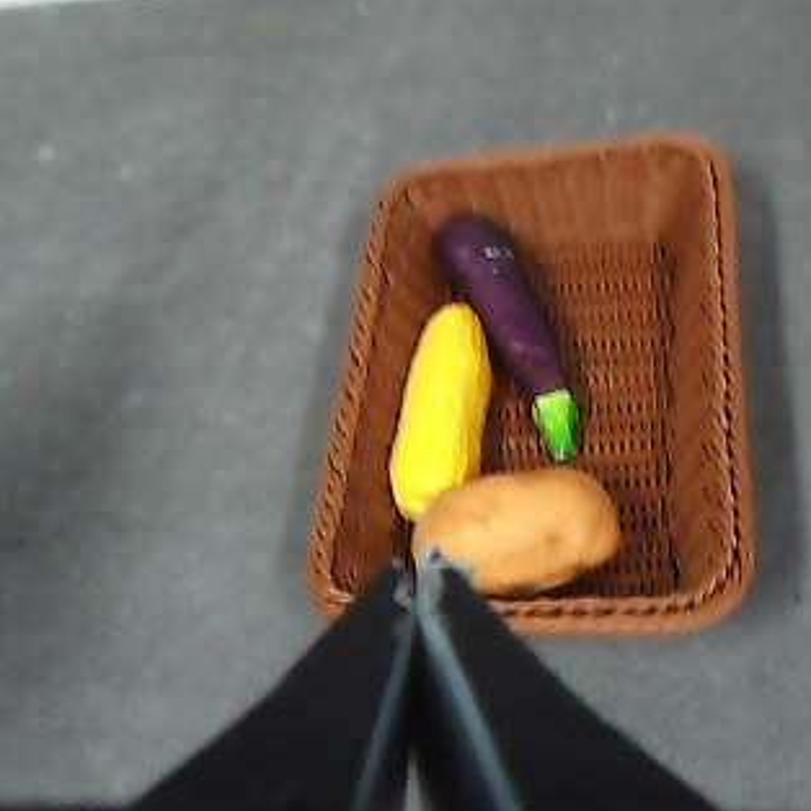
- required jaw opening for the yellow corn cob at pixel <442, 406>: 4.0 centimeters
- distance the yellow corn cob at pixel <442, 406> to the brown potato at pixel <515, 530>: 8.8 centimeters
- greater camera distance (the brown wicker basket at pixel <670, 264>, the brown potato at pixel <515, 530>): The brown wicker basket
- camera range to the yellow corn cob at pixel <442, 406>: 56.3 centimeters
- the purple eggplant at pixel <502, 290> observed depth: 60.2 centimeters
